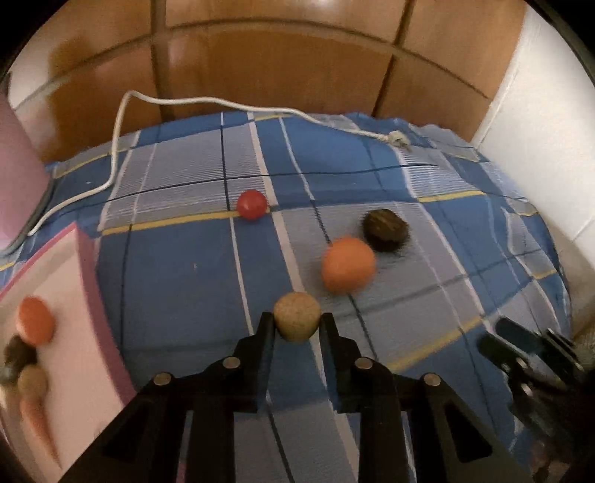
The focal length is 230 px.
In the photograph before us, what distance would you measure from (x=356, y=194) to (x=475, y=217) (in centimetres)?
18.5

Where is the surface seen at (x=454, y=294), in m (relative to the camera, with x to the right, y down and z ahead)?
(0.152, 0.034, 0.177)

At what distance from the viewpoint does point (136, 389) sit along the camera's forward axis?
0.10 metres

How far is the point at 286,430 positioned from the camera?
4.25 inches

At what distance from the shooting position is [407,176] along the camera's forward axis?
0.24m

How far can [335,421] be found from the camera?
114 mm

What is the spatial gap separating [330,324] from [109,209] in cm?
22.6

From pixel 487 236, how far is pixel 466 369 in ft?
0.67

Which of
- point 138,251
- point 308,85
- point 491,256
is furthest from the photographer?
point 308,85

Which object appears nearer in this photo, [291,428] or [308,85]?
[291,428]

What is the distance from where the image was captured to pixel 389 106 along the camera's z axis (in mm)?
352

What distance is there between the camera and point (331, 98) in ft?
1.06

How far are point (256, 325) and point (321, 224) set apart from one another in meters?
0.10

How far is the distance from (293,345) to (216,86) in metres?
0.36

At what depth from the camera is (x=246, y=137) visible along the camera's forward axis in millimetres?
249

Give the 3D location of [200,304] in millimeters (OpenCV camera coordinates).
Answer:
(-65, 31, 144)

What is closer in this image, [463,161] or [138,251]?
[138,251]

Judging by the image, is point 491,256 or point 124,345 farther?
point 491,256

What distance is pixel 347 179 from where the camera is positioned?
0.778 feet

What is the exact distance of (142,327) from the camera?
0.13 m

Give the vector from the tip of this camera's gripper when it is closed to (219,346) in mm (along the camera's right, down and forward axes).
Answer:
(-48, 20, 1)

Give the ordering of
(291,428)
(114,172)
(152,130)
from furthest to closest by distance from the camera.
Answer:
(152,130) > (114,172) > (291,428)

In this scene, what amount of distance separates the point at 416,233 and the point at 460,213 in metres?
0.10

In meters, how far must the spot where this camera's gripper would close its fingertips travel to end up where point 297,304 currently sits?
0.02

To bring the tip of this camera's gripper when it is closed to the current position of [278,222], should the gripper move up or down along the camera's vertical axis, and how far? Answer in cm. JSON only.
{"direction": "up", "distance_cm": 6.6}

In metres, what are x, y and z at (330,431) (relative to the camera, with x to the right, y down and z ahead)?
(0.021, 0.106, 0.109)

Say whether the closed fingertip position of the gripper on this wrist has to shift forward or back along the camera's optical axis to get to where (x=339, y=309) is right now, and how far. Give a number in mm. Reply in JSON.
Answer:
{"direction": "forward", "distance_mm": 27}
